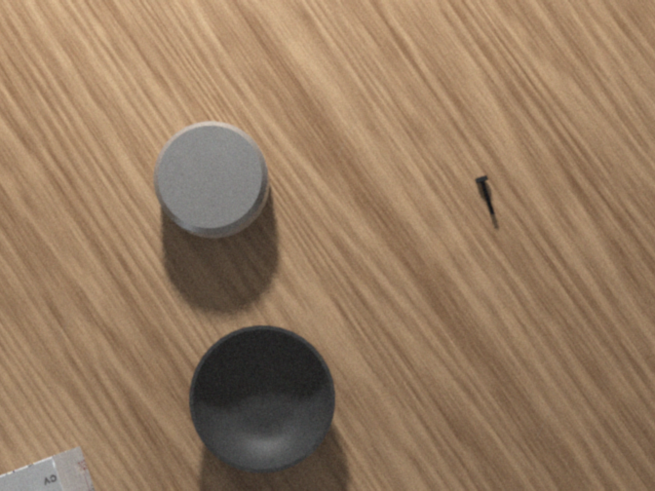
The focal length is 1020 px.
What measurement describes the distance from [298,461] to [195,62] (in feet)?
1.036

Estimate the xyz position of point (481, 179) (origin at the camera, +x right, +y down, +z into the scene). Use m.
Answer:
(0.117, -0.050, 0.781)

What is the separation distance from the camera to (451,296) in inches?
30.75

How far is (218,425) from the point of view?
75.9cm

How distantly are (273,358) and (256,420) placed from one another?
48 mm

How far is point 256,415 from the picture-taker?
76.7cm

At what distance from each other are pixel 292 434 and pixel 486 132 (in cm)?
27.5

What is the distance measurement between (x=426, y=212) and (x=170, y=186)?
0.196 meters

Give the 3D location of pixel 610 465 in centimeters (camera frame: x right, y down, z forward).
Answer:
(21.0, 16.3, 76.8)

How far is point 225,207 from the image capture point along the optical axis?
75.2 cm

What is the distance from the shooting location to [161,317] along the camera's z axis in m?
0.779

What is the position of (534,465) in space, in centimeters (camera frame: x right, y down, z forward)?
(15.4, 16.4, 76.8)

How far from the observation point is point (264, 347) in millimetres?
767

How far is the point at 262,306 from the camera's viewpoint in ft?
2.558

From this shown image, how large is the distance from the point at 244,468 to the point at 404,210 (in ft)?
0.746

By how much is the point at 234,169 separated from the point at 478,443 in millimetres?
274

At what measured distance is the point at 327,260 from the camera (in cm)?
78.4

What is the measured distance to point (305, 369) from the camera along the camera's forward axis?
2.510 feet
